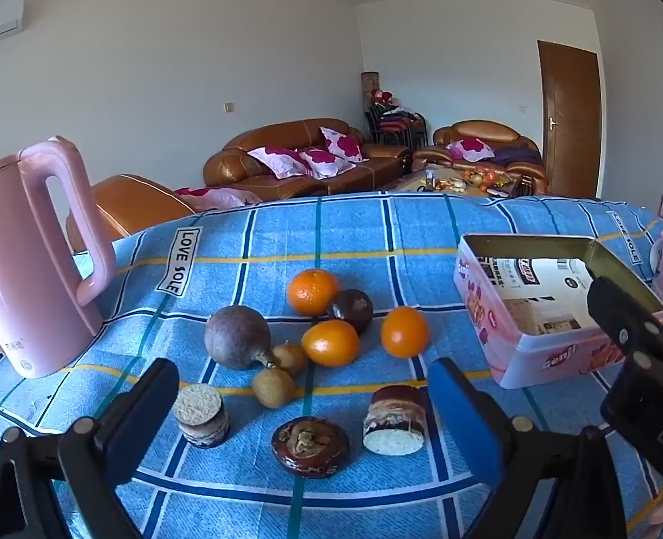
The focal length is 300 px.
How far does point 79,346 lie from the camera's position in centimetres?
22.2

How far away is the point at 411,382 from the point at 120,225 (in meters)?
1.012

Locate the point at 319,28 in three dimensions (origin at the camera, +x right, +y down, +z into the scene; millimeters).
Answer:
(-59, -3062, 2933)

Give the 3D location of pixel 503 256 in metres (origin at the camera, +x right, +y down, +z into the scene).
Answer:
(0.190, -0.014, 0.292)

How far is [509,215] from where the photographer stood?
1.064 ft

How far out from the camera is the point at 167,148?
1.976 meters

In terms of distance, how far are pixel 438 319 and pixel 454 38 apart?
4.530 meters

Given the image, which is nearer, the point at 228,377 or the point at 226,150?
the point at 228,377

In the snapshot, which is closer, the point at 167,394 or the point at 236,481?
the point at 167,394

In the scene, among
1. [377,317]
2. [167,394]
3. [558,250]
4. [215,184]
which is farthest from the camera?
[215,184]

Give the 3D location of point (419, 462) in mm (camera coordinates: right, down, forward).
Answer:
(52, 106, 138)

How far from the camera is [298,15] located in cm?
260.9

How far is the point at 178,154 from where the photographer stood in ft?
6.794

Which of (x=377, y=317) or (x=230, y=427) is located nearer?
(x=230, y=427)

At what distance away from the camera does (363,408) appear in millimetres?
177

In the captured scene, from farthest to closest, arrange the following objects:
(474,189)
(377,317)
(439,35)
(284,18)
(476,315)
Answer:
(439,35)
(284,18)
(474,189)
(377,317)
(476,315)

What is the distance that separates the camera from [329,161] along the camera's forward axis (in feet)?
8.068

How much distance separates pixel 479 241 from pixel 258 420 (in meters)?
0.260

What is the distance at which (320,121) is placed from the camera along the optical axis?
303.0 cm

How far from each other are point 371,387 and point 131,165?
232.7 cm

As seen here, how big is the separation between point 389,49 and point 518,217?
4.552 m

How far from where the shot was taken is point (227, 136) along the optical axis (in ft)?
7.876

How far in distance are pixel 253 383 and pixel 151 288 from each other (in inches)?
7.44
